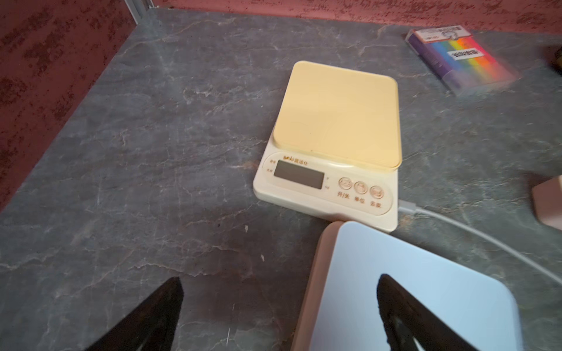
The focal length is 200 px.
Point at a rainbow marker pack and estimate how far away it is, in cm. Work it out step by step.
Pixel: (462, 60)
Opposite edges: (421, 29), (494, 90)
Size in the image = √((494 - 421)² + (90 - 29)²) = 95 px
Actual size ≈ 13.7 cm
Depth = focal length × actual size / size in the image = 200 × 13.7 / 95 = 28.8 cm
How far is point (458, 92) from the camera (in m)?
0.271
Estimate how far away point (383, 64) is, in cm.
30.4
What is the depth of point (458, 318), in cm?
13.2
